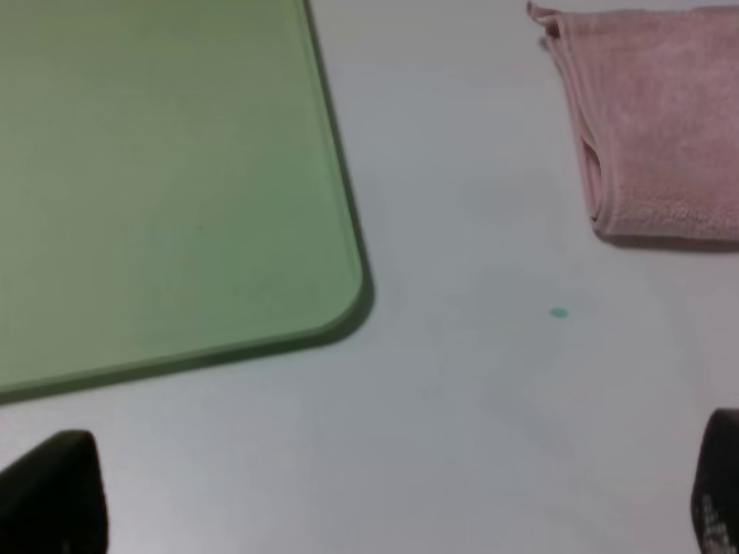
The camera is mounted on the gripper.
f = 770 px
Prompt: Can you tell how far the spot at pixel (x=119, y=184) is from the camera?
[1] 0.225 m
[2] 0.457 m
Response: [2] 0.457 m

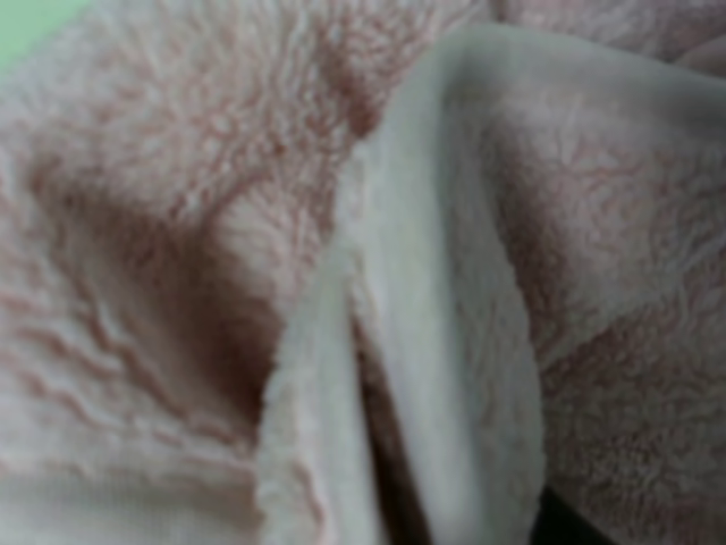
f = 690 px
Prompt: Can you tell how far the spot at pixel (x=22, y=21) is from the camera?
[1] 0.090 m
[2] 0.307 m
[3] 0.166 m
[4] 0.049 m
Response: [3] 0.166 m

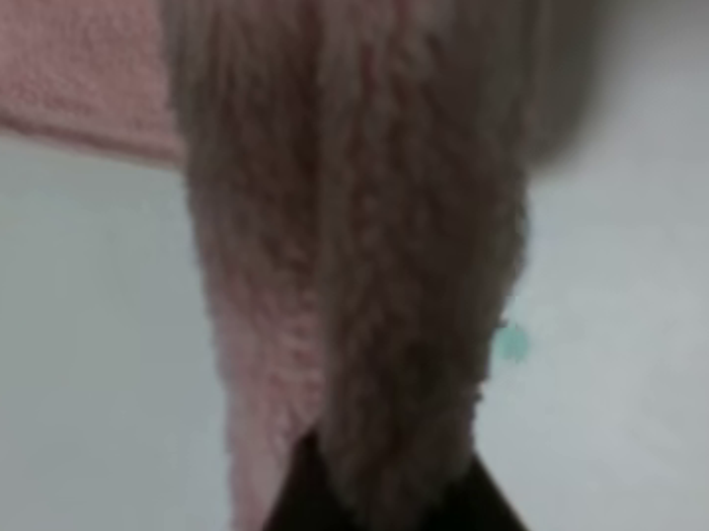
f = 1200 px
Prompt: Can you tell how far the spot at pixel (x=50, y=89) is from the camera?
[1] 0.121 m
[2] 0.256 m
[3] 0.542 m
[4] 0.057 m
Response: [2] 0.256 m

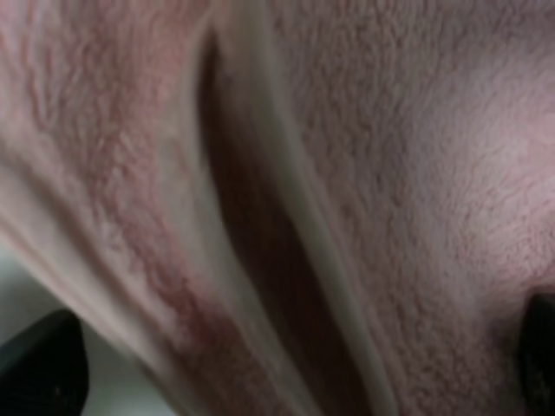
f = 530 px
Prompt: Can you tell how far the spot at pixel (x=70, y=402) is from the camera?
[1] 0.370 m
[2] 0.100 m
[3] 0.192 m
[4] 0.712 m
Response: [2] 0.100 m

